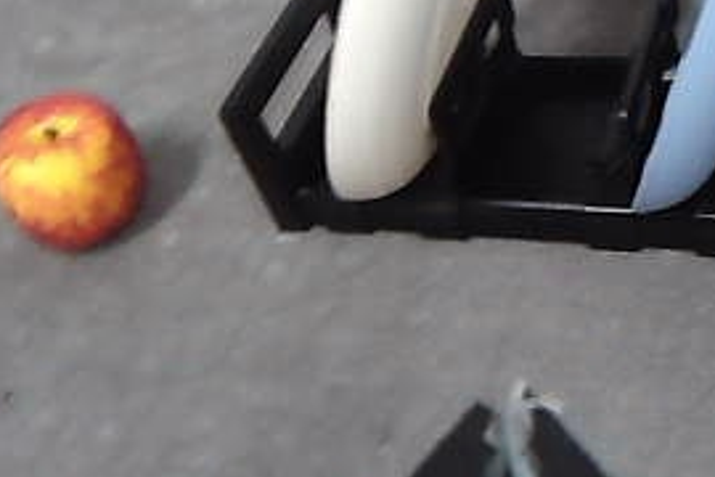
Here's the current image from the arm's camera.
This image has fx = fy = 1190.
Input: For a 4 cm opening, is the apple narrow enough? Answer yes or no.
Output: no
